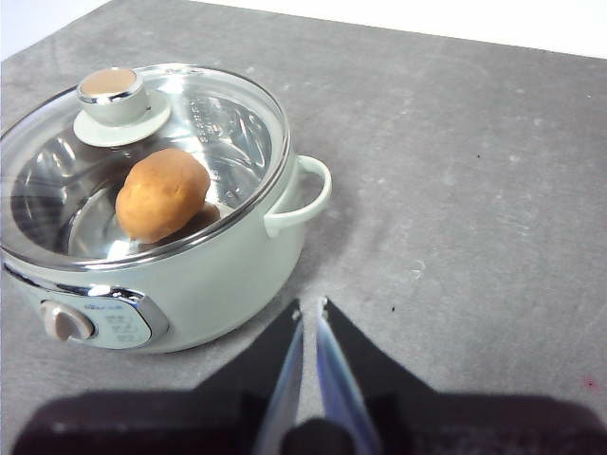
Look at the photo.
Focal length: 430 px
> Depth-wise, how much farther is the spot at (524,87) than the spot at (9,229)?
approximately 29.7 centimetres
> Estimate the camera's range to the potato at pixel (163,193).
approximately 35.0 centimetres
> How far off is the spot at (585,338) from whoever took this picture?
approximately 35.3 centimetres
> What distance is the spot at (334,133) from the camera at?
approximately 55.7 centimetres
> camera to the spot at (197,209) distance pls
approximately 38.7 centimetres
> Has the spot at (439,204) got more than 20 centimetres of space between it and the camera?
yes
